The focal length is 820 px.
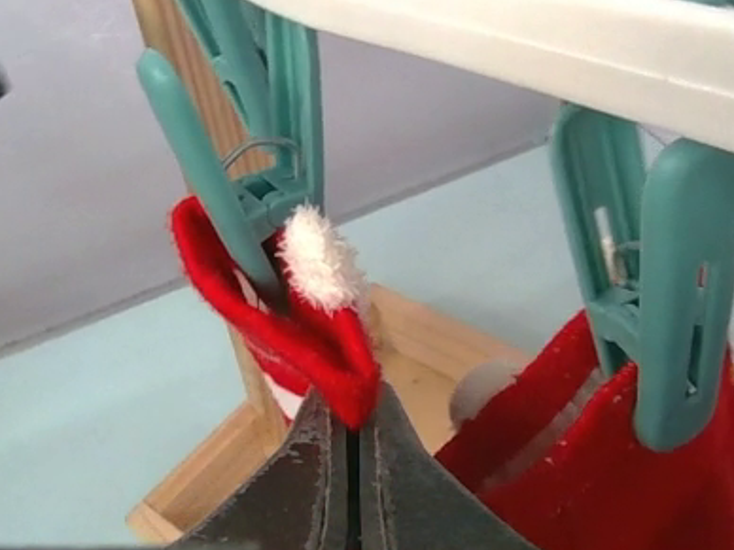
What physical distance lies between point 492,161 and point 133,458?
451 millimetres

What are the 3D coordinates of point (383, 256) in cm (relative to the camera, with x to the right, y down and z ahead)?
(1.3, -1.6, 69.0)

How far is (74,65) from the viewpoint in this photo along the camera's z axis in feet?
2.029

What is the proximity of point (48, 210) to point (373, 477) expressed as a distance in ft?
2.124

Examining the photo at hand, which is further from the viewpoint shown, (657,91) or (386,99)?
(386,99)

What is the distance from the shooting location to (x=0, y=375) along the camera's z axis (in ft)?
2.145

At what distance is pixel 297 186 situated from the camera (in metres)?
0.137

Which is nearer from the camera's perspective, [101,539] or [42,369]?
[101,539]

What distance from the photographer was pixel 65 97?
0.631 metres

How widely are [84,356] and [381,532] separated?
619mm

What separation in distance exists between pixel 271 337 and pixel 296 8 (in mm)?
48

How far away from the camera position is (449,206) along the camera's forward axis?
2.381 ft

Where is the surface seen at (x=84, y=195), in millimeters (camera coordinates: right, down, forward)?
(-238, -67, 687)

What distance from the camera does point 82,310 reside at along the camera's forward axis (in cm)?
75.5

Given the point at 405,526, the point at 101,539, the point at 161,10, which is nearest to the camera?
the point at 405,526

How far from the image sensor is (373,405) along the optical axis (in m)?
0.122

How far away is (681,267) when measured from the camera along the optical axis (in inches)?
4.37

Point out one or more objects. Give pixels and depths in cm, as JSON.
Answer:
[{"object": "teal clothespin", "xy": [299, 110], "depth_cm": 13.3}]
